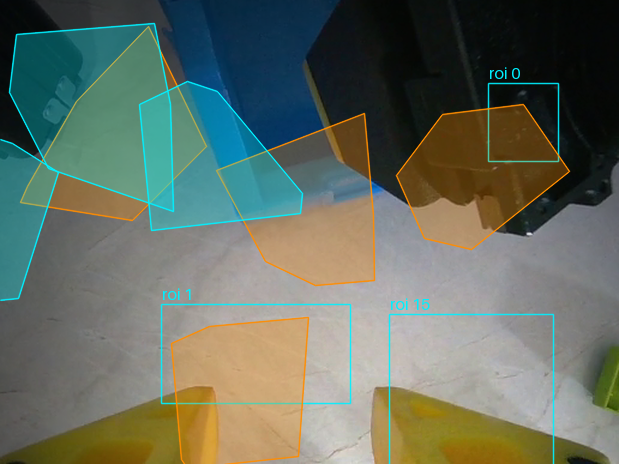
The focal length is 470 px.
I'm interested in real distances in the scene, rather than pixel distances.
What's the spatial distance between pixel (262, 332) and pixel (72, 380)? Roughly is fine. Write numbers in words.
ten centimetres

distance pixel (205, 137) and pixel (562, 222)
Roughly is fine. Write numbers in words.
twenty centimetres

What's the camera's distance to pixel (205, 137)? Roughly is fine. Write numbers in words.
twenty-five centimetres

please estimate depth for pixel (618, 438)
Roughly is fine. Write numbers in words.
twenty-four centimetres

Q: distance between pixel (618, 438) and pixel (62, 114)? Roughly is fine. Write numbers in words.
thirty-three centimetres

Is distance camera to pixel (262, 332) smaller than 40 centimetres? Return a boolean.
true

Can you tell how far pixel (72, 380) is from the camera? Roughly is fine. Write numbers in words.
twenty-four centimetres

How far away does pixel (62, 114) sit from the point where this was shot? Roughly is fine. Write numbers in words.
twenty-three centimetres

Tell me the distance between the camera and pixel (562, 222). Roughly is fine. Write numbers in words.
twenty-five centimetres

